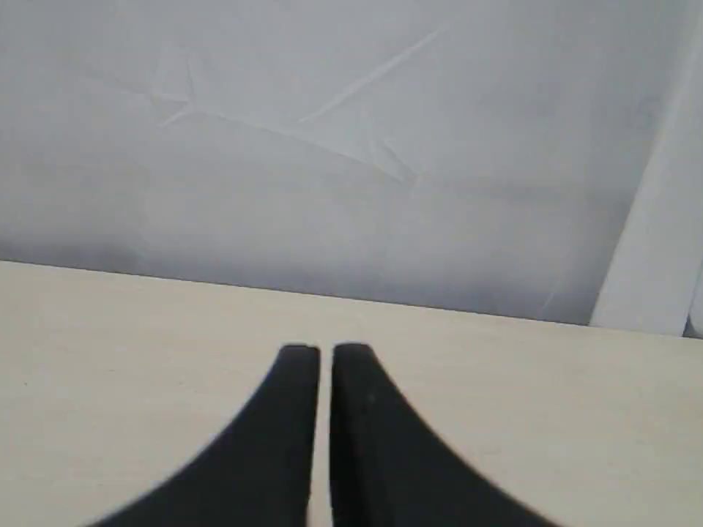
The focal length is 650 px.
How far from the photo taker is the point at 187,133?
0.680 meters

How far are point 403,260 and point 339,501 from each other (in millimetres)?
639

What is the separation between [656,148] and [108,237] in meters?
0.581

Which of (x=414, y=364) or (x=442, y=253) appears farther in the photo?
(x=442, y=253)

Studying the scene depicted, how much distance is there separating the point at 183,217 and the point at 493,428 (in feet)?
1.307

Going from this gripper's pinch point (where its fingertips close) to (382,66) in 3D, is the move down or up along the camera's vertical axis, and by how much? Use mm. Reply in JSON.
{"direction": "up", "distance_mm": 220}

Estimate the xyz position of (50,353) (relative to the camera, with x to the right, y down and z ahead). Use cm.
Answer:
(-24.7, 7.4, 53.1)

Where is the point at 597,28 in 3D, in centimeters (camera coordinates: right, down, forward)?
(23.3, -22.4, 63.7)

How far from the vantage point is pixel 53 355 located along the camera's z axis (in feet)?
1.736

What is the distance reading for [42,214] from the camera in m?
0.716

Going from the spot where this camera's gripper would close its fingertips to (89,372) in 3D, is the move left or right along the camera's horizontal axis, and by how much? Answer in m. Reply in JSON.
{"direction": "left", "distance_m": 0.202}

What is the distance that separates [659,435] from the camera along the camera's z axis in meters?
0.539

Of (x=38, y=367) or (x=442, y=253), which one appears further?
(x=442, y=253)

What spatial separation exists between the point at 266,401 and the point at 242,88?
2.007 feet

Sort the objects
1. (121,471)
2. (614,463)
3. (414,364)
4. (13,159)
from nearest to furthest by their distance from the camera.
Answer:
(121,471)
(614,463)
(414,364)
(13,159)

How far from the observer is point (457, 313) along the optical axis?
711mm

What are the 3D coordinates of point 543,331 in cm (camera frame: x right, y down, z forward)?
(19.8, 7.1, 69.4)

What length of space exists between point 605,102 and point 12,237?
652 millimetres

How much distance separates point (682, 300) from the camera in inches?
27.54

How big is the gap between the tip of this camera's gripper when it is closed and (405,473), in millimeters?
48

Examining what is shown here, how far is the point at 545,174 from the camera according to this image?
2.269ft

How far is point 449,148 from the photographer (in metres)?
0.685

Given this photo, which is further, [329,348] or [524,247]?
[524,247]

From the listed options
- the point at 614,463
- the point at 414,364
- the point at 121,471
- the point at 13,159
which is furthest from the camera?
the point at 13,159

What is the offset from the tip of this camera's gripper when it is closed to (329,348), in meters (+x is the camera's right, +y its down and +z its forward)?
(-0.016, 0.054, 0.483)

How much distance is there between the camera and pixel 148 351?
555 millimetres

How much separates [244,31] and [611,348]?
0.484 meters
